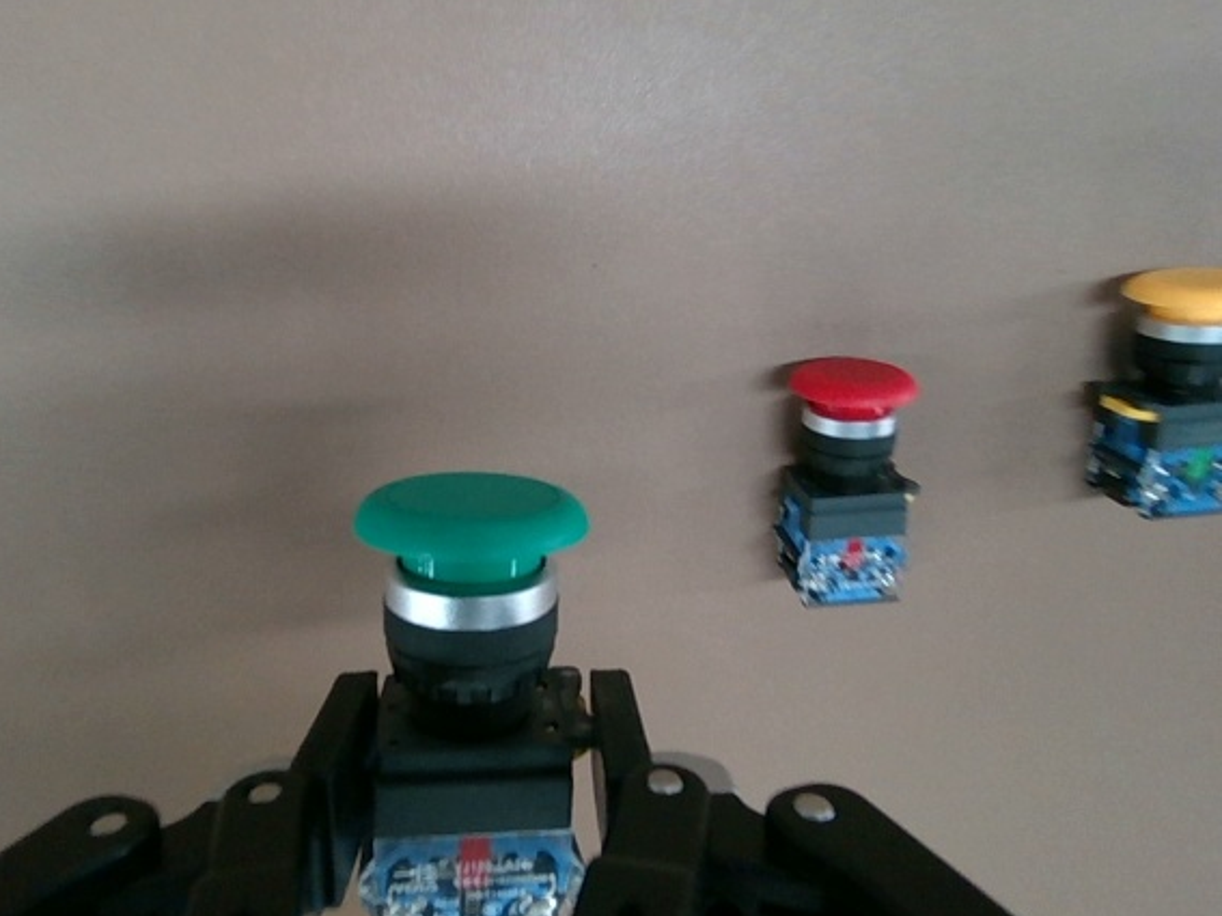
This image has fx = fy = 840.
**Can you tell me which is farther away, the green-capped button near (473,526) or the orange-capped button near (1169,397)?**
The orange-capped button is farther.

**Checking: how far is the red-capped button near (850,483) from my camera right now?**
The camera is 26.2 centimeters from the red-capped button near (850,483).

